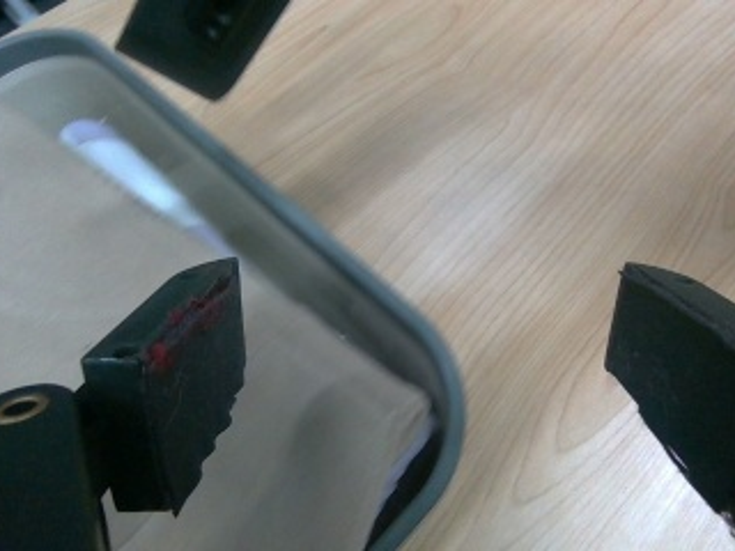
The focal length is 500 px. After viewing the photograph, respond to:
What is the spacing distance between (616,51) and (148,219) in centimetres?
30.4

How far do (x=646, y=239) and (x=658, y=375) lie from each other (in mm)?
193

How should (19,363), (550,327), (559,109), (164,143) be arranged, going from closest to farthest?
(19,363) < (164,143) < (550,327) < (559,109)

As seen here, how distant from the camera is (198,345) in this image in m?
0.079

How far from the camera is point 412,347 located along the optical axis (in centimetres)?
14.7

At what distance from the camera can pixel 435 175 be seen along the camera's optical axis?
0.282 m

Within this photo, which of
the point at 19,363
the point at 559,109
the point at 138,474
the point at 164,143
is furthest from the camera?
the point at 559,109

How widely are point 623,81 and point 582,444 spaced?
22.4 cm

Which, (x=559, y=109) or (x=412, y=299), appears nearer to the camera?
(x=412, y=299)

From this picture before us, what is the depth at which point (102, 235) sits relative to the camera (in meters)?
0.159

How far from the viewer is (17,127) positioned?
169 millimetres

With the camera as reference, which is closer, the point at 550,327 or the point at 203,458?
the point at 203,458

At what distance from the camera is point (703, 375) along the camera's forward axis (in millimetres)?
73

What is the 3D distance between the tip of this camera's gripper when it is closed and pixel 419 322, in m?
0.032

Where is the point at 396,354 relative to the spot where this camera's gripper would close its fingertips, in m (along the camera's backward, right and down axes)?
(-0.039, -0.004, 0.017)

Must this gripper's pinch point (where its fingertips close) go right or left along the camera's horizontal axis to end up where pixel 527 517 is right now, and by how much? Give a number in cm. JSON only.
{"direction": "right", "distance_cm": 5.1}

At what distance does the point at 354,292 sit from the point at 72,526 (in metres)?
0.116

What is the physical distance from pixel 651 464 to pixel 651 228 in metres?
0.118

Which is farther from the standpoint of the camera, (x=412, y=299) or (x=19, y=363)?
(x=412, y=299)

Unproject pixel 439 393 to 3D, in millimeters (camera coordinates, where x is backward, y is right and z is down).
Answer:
(-137, 20, 33)

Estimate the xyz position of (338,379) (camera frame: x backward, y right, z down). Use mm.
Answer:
(-145, -8, 30)

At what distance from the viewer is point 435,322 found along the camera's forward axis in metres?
0.240

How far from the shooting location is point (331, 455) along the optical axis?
134mm

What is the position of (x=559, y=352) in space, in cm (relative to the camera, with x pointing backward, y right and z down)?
(-22.7, 8.8, 3.5)

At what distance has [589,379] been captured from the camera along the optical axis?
0.719 ft

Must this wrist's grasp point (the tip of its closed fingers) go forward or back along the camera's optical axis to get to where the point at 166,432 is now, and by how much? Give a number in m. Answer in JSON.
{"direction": "back", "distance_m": 0.043}

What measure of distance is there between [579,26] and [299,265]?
0.279 meters
